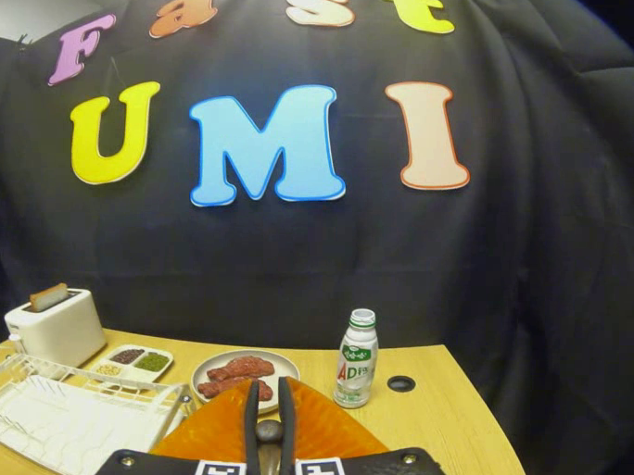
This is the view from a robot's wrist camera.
<question>How far away from the viewer does the orange translucent ribbed plate @ [212, 434] sit? [cm]</question>
<answer>7.7</answer>
<question>Of the two, the spot at pixel [351, 150] and the small white-and-green bottle @ [357, 362], which is closest to the camera?</question>
<answer>small white-and-green bottle @ [357, 362]</answer>
<question>What distance separates the light wooden tabletop @ [458, 434] from the camera? [cm]</question>
<answer>34.2</answer>
<question>Give me the range from the camera to the spot at pixel [384, 431]. [cm]</question>
<answer>37.4</answer>
